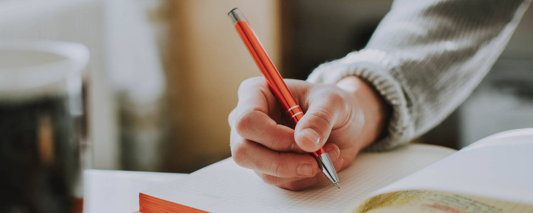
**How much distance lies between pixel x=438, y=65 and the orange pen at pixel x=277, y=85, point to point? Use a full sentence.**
Measured point to point, pixel x=438, y=65 and the orange pen at pixel x=277, y=85 are 8.1 inches apart.

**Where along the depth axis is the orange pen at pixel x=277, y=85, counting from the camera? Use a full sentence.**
From where the picture was taken, the orange pen at pixel x=277, y=85 is about 13.4 inches away.

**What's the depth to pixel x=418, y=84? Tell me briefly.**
The camera sees pixel x=418, y=84 at a depth of 17.9 inches.

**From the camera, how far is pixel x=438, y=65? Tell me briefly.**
Pixel x=438, y=65 has a depth from the camera of 18.9 inches.

